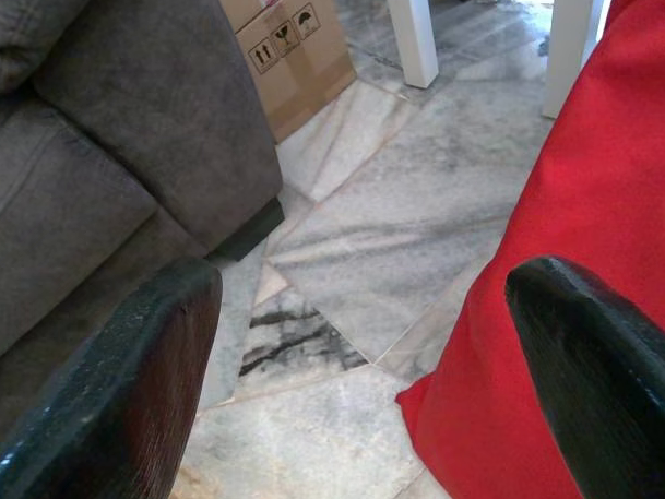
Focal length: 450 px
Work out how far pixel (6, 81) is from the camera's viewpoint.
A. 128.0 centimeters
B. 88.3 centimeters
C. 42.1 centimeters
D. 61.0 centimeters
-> C
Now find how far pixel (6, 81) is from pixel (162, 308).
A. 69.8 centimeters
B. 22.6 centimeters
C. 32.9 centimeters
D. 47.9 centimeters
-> D
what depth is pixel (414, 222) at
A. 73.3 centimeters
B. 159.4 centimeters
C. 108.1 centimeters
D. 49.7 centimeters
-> A
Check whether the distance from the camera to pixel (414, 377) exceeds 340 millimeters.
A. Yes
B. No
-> A
